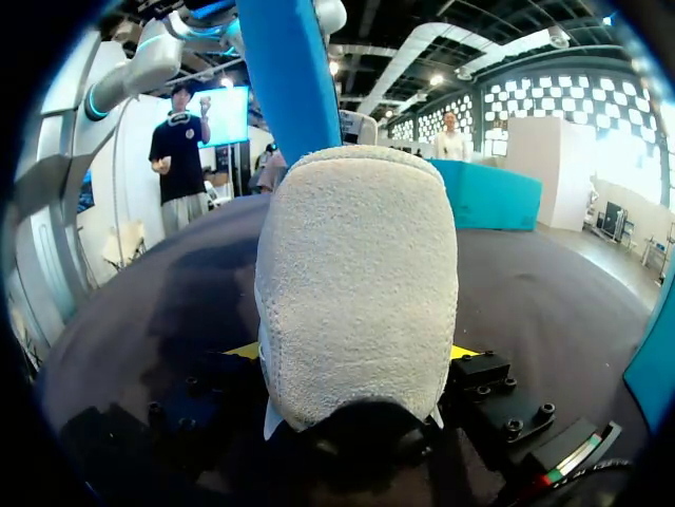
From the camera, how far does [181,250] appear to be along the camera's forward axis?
0.315 metres

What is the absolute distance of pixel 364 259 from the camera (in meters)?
0.057

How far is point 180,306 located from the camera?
7.03 inches

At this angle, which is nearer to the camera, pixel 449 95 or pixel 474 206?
pixel 474 206

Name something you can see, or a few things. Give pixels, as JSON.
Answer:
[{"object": "insole", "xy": [289, 74]}]

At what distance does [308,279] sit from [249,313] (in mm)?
155

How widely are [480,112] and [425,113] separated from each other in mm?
1978

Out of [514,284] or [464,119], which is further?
[464,119]

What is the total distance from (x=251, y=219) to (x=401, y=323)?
1.683 ft

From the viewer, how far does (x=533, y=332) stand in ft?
0.478

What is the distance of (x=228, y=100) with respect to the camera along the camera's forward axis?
1.545 metres

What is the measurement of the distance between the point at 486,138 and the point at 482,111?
2.719 feet

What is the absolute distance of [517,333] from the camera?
149mm

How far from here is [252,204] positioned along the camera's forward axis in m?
0.675

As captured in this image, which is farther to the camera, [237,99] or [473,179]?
[237,99]

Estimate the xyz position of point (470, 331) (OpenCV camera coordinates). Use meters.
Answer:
(0.099, 0.060, 0.160)

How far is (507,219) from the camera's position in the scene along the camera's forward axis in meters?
0.423

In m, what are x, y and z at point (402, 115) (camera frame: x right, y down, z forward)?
(1.644, -4.727, 6.073)
